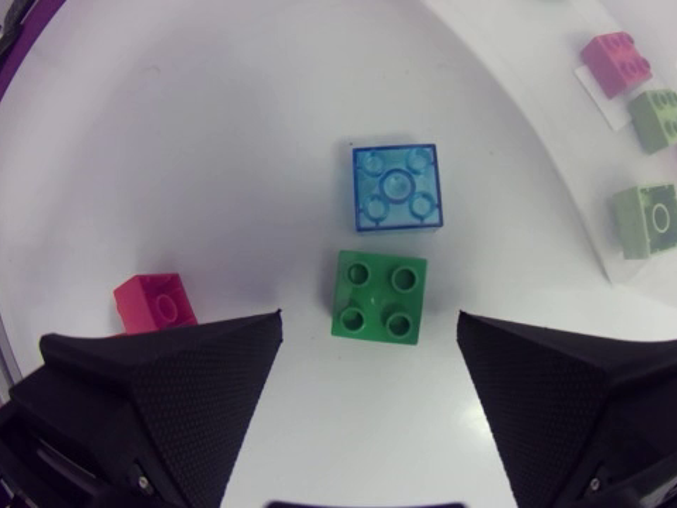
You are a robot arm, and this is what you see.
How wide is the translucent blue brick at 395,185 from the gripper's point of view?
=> about 31 mm
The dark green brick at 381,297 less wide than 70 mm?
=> yep
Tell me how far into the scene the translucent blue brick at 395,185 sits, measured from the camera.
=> about 115 mm
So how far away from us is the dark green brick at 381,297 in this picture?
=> about 111 mm
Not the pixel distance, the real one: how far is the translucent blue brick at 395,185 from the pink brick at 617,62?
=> about 138 mm
